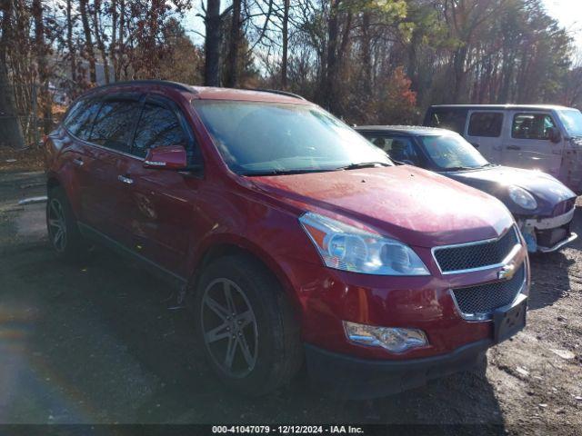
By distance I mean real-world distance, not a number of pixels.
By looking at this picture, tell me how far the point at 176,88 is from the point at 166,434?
248 cm

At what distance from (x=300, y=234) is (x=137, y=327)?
1900 mm

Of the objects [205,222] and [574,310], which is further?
[574,310]

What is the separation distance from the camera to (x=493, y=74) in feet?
125

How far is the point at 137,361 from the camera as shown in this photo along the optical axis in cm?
317

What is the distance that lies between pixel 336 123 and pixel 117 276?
8.74 feet

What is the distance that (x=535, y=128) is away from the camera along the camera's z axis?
351 inches

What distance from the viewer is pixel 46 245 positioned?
18.7ft

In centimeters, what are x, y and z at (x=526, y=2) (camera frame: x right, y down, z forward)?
(1232, -1128, 2423)

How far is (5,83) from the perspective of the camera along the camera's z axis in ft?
43.6

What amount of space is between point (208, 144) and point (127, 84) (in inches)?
66.5

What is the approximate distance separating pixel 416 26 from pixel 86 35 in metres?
10.9

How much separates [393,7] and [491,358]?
486 inches

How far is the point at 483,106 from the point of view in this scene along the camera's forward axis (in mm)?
9453

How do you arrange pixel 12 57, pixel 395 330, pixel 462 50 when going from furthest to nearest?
pixel 462 50 → pixel 12 57 → pixel 395 330

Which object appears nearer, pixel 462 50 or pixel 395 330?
pixel 395 330

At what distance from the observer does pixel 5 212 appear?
7324 millimetres

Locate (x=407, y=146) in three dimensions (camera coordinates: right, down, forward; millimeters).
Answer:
(1618, -989, 6426)

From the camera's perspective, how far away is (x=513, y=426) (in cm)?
265

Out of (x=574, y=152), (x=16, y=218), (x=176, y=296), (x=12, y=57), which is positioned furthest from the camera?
(x=12, y=57)

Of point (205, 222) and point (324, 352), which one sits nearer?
point (324, 352)

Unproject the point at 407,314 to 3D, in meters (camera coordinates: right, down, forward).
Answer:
(0.58, 0.48, 2.31)

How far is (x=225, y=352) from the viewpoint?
2916 millimetres
